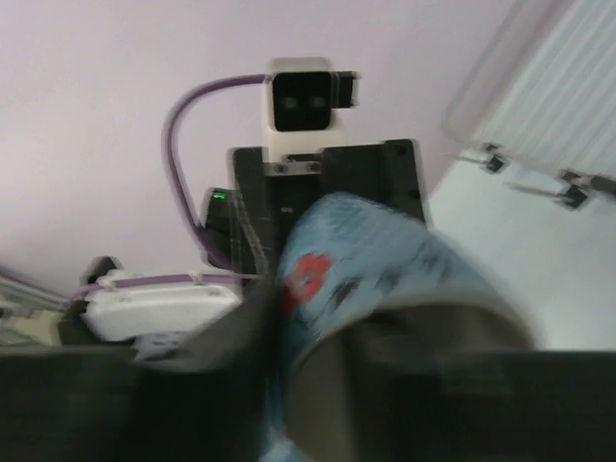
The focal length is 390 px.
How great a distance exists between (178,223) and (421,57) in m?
0.509

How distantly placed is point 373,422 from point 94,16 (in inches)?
27.23

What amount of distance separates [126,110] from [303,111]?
0.485m

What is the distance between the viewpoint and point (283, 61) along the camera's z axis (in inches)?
10.19

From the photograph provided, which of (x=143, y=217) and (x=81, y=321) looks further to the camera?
(x=143, y=217)

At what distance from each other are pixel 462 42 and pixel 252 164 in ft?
1.758

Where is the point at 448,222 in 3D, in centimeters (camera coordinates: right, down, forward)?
(21.8, -1.4, 59.6)

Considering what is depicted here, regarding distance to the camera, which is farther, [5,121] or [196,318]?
[5,121]

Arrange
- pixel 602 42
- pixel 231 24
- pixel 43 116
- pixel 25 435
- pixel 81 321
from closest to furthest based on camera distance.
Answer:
pixel 25 435
pixel 81 321
pixel 602 42
pixel 231 24
pixel 43 116

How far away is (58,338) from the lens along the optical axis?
0.386 meters

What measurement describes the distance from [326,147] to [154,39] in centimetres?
47.8

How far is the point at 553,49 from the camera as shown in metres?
0.548

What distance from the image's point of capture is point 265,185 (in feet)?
0.756

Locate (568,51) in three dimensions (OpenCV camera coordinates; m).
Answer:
(0.356, -0.245, 0.522)

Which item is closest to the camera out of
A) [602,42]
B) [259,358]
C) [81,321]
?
[259,358]

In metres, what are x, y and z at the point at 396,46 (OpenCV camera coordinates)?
(0.141, -0.291, 0.610)

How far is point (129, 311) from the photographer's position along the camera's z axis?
0.383 metres

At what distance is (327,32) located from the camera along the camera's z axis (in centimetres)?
59.5

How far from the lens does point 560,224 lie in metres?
0.415

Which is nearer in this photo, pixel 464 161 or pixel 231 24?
pixel 231 24

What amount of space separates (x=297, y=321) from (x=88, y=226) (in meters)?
0.726

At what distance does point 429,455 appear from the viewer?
44mm

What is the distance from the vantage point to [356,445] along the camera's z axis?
89 millimetres
